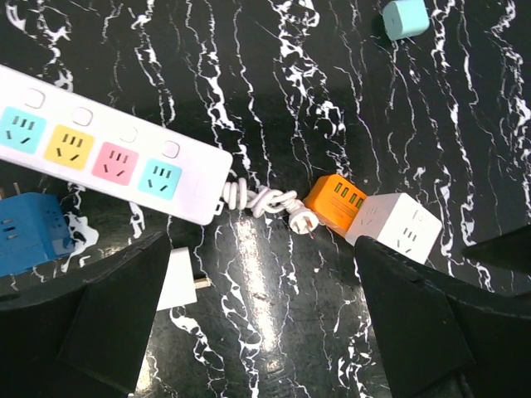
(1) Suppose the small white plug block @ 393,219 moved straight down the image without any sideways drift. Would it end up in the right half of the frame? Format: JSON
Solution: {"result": "yes"}
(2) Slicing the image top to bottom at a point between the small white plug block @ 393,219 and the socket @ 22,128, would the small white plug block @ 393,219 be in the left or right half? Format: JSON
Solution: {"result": "right"}
